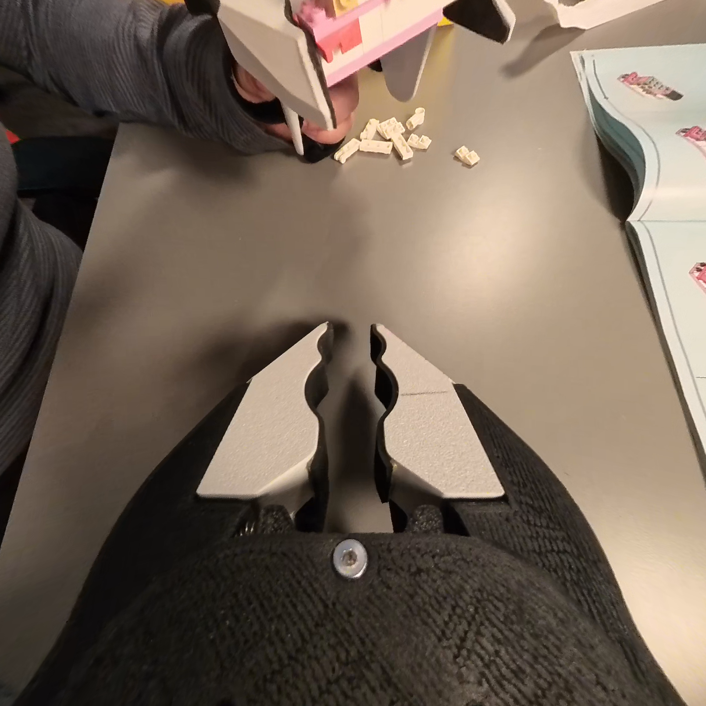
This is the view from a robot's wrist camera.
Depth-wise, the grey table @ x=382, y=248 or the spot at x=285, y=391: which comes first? The spot at x=285, y=391
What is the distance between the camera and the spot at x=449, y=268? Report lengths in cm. 18.5 centimetres
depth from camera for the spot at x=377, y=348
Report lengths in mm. 122 millimetres
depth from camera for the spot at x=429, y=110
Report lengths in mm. 242 millimetres
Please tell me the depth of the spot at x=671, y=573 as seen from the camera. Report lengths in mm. 121 millimetres
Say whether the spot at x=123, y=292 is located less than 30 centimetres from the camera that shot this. Yes
